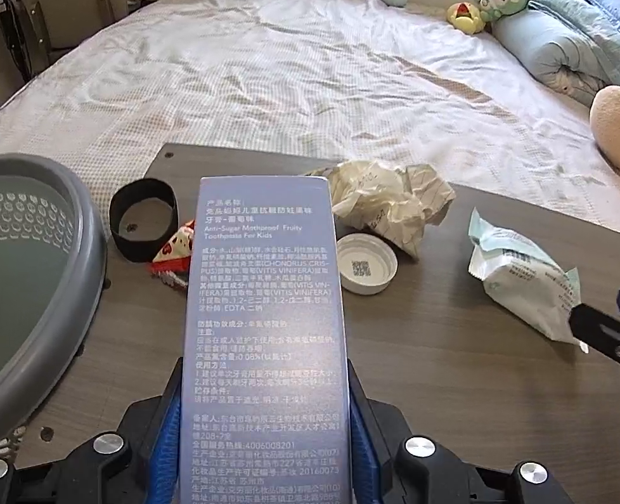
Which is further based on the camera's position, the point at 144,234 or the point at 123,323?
the point at 144,234

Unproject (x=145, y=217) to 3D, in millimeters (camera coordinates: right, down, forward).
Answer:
(-112, -25, 251)

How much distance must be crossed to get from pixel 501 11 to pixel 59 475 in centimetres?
162.1

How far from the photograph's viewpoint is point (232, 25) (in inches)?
33.36

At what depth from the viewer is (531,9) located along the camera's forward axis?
1027 mm

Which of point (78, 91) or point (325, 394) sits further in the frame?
point (78, 91)

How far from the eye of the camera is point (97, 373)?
175mm

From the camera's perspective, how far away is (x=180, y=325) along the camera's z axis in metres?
0.20

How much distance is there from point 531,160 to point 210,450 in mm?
687

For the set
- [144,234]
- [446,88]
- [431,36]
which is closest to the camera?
[144,234]

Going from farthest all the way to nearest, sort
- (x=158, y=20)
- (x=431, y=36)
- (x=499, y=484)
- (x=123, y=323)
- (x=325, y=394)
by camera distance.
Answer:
(x=431, y=36), (x=158, y=20), (x=123, y=323), (x=325, y=394), (x=499, y=484)

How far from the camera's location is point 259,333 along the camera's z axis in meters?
0.10

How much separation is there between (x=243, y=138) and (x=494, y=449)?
451 mm

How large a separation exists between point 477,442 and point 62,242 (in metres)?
0.35

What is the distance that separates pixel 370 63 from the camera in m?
0.75

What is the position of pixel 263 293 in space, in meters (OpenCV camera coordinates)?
(-0.013, 0.012, 0.107)

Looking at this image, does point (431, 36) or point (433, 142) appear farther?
point (431, 36)

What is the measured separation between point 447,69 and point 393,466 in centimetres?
95.5

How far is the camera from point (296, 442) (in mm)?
88

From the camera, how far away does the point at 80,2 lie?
91.8 cm

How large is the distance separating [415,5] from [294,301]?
1681 millimetres

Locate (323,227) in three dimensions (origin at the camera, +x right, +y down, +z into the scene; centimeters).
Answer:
(0.4, -0.8, 12.0)

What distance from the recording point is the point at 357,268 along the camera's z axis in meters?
0.24
